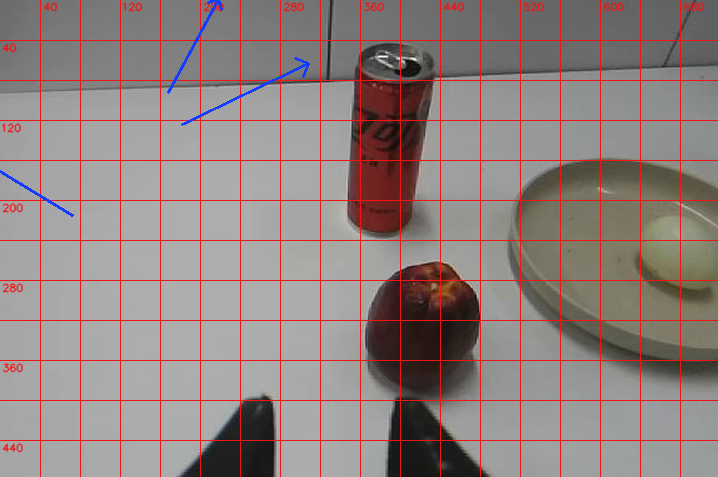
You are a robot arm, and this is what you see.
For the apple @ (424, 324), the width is 2.9 inches.
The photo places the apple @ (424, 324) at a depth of 13.2 inches.
